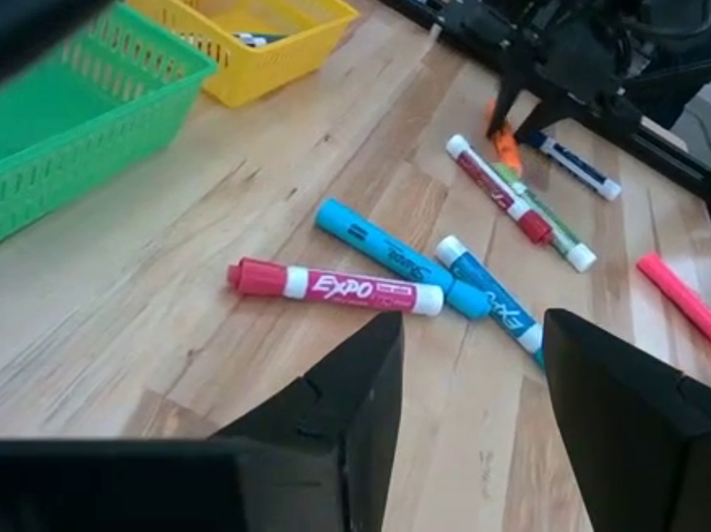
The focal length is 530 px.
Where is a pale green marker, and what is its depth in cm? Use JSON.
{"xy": [577, 253], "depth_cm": 42.9}
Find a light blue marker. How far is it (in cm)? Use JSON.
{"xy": [338, 221], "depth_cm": 32.2}
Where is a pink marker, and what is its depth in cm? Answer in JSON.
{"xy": [258, 278], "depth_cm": 26.7}
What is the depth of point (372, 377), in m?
0.074
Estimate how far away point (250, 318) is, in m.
0.264
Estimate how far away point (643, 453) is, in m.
0.068
